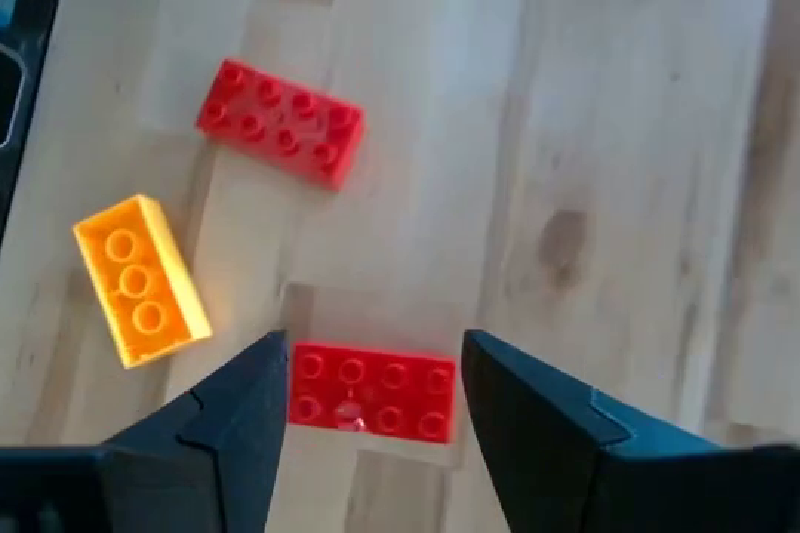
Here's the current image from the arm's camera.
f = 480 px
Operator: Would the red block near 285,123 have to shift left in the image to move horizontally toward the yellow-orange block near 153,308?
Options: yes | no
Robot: yes
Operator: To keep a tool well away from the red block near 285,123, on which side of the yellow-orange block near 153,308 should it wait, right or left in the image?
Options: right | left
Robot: left
